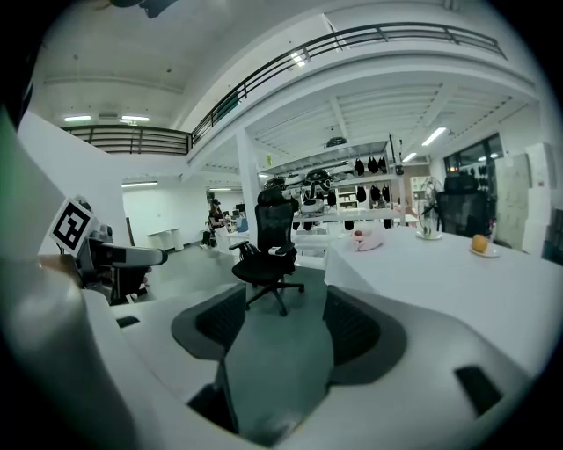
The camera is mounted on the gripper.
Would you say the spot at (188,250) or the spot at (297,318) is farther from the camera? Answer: spot at (188,250)
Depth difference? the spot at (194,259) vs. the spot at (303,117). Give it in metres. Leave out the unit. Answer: 0.62
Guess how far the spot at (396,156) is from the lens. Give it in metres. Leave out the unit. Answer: 1.01
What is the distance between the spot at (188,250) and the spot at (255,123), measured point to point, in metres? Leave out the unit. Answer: 3.74
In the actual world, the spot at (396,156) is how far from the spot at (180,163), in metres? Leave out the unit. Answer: 4.64
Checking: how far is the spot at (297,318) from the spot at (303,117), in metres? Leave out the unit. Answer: 2.96
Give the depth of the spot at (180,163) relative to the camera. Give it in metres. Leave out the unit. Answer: 3.02
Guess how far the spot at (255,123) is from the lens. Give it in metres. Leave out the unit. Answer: 1.77
